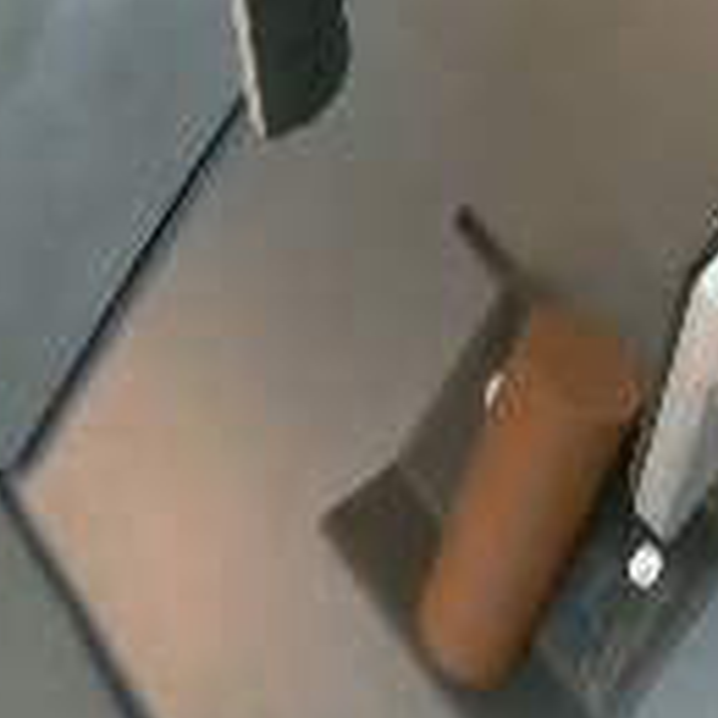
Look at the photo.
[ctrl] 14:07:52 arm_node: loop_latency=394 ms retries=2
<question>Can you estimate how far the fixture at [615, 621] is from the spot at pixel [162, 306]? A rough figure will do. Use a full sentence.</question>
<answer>The spot at pixel [162, 306] and the fixture at [615, 621] sit about 24 cm from each other.</answer>
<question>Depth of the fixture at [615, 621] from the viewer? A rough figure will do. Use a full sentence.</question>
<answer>The camera sees the fixture at [615, 621] at a depth of 31 cm.</answer>
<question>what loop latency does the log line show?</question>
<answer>the log line shows a loop latency of 394 ms.</answer>
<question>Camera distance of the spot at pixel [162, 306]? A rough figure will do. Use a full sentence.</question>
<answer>From the viewpoint of this photo, the spot at pixel [162, 306] is 43 cm away.</answer>
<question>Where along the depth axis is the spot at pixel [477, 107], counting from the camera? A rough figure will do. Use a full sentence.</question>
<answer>The z-distance from the camera to the spot at pixel [477, 107] is 37 cm.</answer>
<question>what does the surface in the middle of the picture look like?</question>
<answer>it's a plain, smooth grey-brown surface with a dark edge along the left side.</answer>
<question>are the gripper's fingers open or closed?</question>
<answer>open, spread apart</answer>
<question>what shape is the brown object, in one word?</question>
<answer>cylinder</answer>
